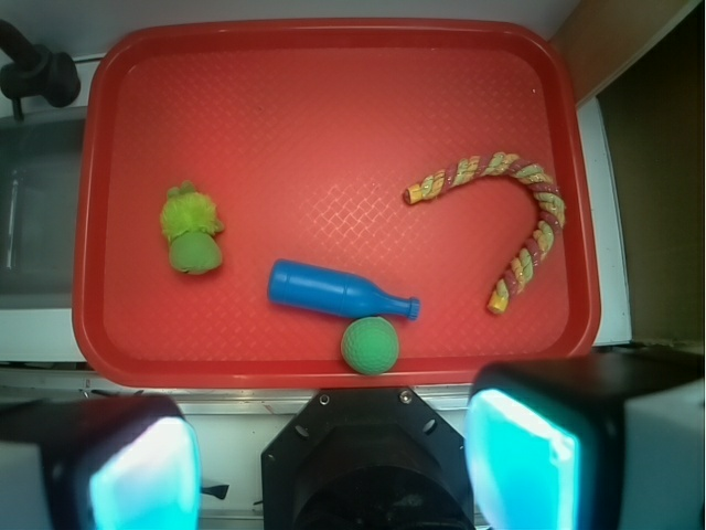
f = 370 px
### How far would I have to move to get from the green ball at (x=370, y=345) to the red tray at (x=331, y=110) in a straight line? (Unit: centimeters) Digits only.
18.5

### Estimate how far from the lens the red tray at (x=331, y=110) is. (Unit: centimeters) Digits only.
28.9

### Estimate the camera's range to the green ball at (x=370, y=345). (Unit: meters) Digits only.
0.243

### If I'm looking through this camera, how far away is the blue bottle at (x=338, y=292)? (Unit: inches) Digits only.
9.8

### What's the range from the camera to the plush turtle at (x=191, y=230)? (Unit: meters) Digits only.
0.253

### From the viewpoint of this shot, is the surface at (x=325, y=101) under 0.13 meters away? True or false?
False

